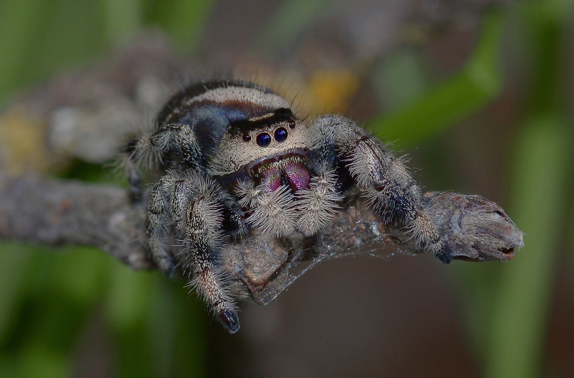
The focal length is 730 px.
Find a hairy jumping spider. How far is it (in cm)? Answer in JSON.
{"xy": [258, 179], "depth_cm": 3.4}
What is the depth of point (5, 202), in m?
0.041
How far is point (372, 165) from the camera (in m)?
0.032
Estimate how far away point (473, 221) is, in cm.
2.8
